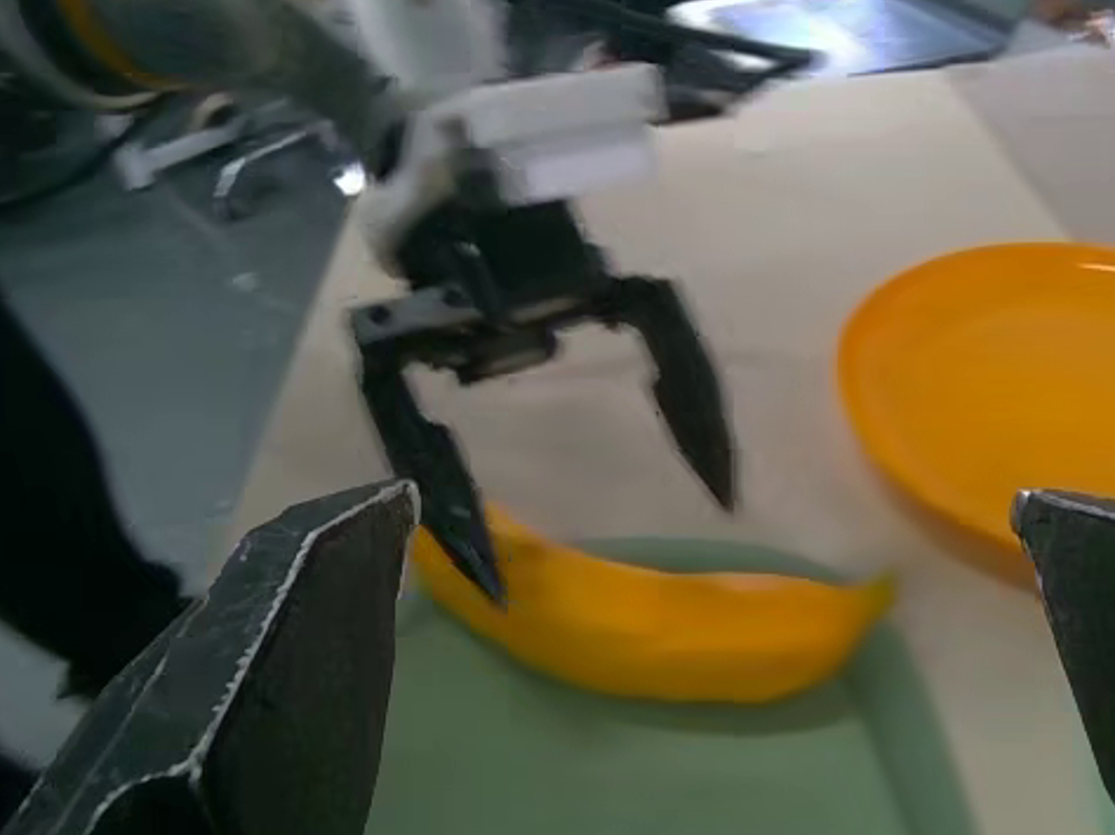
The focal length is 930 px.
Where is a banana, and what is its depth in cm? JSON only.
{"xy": [615, 629], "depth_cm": 26.7}
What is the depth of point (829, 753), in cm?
26.4
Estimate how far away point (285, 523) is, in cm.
7.9
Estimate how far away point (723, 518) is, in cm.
33.3
